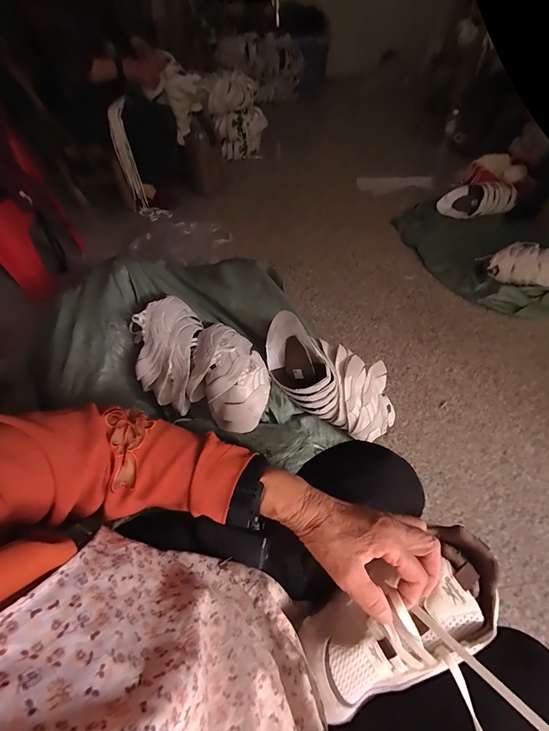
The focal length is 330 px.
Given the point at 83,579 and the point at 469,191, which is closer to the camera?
the point at 83,579

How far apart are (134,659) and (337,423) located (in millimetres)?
674

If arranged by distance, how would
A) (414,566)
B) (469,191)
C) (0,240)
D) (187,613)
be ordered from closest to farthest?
(187,613)
(414,566)
(0,240)
(469,191)

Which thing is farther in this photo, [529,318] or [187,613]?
[529,318]

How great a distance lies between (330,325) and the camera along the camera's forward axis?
1.141 meters

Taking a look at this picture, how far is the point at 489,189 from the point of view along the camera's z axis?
4.958ft

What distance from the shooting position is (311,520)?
0.289 meters

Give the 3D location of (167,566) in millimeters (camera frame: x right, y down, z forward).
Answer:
(-95, 178, 290)

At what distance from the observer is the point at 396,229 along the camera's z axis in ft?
4.970

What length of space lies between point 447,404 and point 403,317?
1.217ft

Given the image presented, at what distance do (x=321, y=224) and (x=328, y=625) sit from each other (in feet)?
5.357

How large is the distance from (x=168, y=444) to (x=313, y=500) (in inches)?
5.62

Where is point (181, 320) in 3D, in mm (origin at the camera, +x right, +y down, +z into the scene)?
(-212, -103, 747)

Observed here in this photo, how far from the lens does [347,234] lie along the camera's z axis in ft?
5.100

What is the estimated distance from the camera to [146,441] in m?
0.297

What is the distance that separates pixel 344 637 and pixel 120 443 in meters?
0.271

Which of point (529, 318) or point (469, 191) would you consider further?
point (469, 191)

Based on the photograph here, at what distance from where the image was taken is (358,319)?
1.174m

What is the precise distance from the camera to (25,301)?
1324mm

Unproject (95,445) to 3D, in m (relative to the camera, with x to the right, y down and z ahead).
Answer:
(-0.147, 0.065, 0.267)

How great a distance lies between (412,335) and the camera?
3.663 feet

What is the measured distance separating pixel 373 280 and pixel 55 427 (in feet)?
4.136

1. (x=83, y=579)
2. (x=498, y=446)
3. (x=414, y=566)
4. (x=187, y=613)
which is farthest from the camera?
(x=498, y=446)
